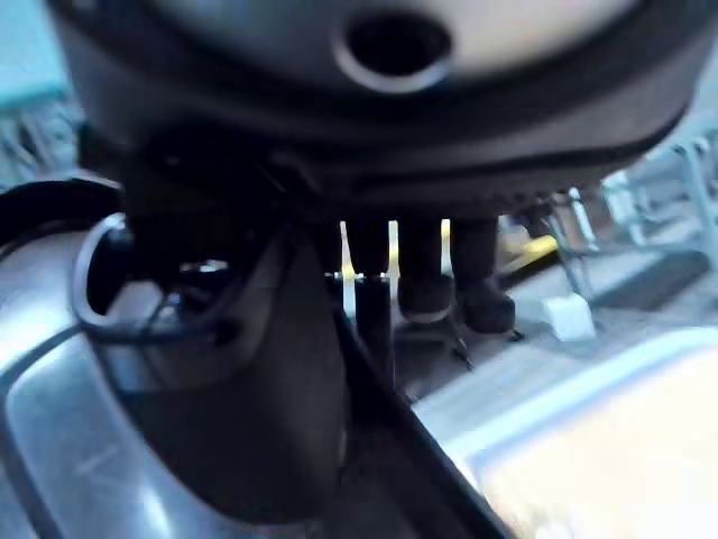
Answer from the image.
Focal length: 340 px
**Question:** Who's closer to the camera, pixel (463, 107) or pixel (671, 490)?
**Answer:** pixel (463, 107)

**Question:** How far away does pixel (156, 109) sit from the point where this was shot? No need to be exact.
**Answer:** 5 centimetres

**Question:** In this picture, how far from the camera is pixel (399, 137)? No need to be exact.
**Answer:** 5 centimetres

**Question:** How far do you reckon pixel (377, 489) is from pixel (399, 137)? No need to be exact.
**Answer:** 9 centimetres

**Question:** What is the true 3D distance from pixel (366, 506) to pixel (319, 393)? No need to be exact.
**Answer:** 4 centimetres

